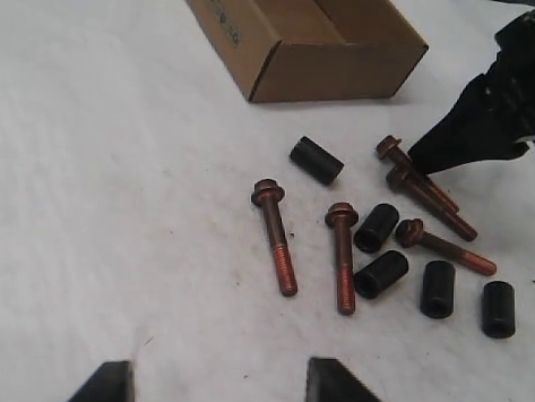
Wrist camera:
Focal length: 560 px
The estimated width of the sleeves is 2cm.
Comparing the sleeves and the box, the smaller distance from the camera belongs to the sleeves.
